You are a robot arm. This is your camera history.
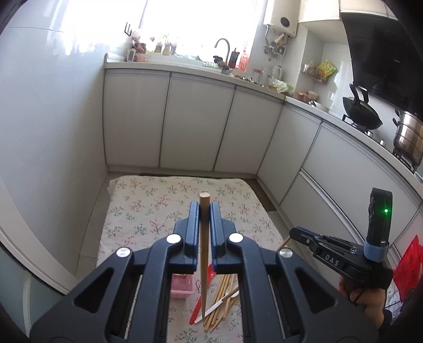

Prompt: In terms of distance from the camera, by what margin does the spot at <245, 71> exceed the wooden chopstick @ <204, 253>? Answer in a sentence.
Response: The spot at <245, 71> is more remote from the camera than the wooden chopstick @ <204, 253> by 47.9 inches.

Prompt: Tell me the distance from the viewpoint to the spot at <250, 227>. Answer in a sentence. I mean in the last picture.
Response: The scene depth at the spot at <250, 227> is 20.6 inches.

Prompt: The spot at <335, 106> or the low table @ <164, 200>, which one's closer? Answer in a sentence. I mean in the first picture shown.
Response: Comparing the low table @ <164, 200> with the spot at <335, 106>, the nearer to the camera is the low table @ <164, 200>.

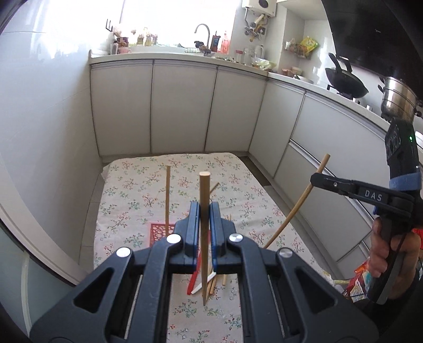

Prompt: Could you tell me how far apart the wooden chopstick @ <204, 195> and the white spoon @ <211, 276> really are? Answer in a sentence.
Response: A string stretched from the wooden chopstick @ <204, 195> to the white spoon @ <211, 276> would measure 12.2 inches.

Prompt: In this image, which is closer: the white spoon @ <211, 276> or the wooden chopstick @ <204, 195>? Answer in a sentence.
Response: For the white spoon @ <211, 276> versus the wooden chopstick @ <204, 195>, closer to the camera is the wooden chopstick.

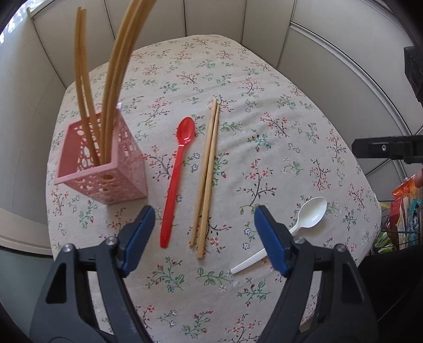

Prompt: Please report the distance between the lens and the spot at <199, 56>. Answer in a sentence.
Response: From the lens, the spot at <199, 56> is about 14.1 inches away.

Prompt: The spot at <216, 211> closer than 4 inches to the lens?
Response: No

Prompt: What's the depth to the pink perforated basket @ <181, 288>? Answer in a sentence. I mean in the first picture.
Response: The depth of the pink perforated basket @ <181, 288> is 11.9 inches.

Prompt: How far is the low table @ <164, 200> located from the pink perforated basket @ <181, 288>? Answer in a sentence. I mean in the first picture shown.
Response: Taking depth into account, the low table @ <164, 200> and the pink perforated basket @ <181, 288> are 12.2 inches apart.

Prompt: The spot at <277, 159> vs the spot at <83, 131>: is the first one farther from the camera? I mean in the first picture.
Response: Yes

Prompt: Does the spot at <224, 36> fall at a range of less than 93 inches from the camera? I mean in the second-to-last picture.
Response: Yes

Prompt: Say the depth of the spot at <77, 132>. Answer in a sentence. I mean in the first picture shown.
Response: The distance from the camera to the spot at <77, 132> is 21.0 inches.

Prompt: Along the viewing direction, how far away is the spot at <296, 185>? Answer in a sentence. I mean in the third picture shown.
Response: The camera sees the spot at <296, 185> at a depth of 8.1 inches.

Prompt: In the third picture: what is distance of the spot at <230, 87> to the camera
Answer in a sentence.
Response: The depth of the spot at <230, 87> is 11.6 inches.

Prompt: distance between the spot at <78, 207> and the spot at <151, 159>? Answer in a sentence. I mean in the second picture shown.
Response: The actual distance between the spot at <78, 207> and the spot at <151, 159> is close to 17.9 inches.

